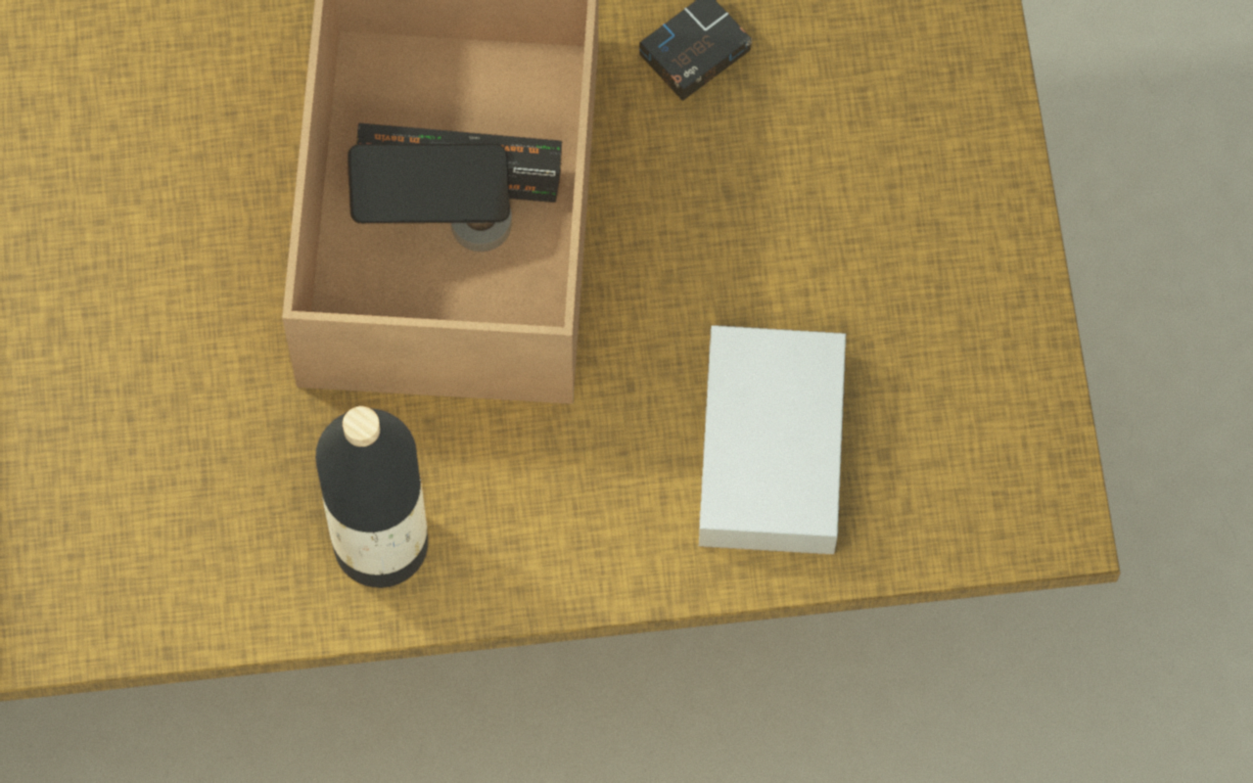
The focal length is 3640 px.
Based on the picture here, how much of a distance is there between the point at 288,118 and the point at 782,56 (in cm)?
48.4

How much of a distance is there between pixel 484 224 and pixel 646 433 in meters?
0.262

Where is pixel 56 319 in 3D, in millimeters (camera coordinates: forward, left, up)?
(3442, 539, 68)

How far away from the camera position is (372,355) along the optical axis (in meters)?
3.332

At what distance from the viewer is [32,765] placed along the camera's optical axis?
3.937 metres

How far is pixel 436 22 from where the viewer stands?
351.9 centimetres

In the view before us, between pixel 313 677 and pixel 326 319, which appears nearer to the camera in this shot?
pixel 326 319

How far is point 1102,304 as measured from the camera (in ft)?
13.597

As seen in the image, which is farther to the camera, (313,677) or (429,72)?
(313,677)

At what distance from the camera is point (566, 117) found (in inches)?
138.57

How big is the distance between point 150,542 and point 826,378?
644mm

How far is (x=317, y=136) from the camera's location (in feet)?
11.162

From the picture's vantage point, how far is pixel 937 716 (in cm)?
396.6

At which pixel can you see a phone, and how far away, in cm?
[428,183], 339.9 cm

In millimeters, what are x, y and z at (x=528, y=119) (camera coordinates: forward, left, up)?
(3518, 95, 263)

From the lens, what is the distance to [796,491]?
10.926 feet

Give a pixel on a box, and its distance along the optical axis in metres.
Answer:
[694,47], 3.521 metres

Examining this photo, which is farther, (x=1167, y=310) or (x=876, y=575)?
(x=1167, y=310)

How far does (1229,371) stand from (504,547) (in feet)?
3.633
